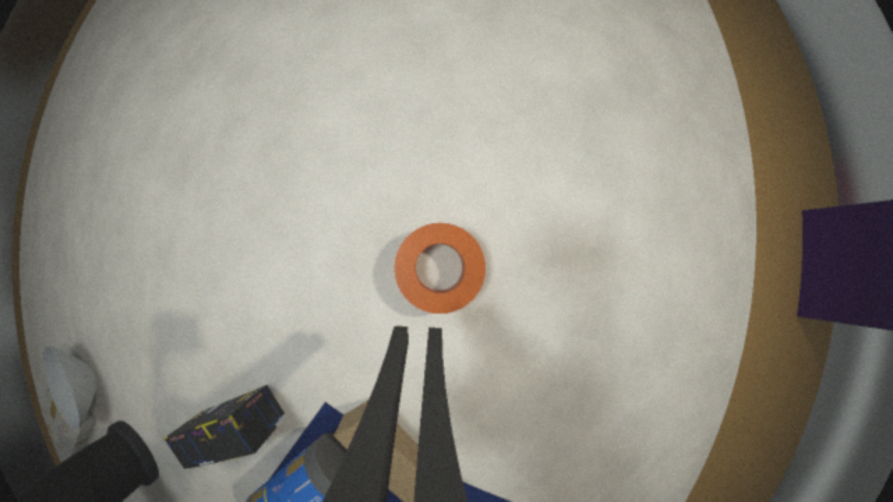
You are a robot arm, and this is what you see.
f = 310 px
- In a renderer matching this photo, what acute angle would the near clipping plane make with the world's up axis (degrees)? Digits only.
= 86
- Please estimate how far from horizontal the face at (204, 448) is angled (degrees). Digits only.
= 0
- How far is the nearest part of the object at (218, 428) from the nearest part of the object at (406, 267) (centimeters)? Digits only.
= 13.9
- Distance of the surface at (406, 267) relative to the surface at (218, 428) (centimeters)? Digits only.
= 17.6
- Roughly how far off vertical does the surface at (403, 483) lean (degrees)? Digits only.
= 90
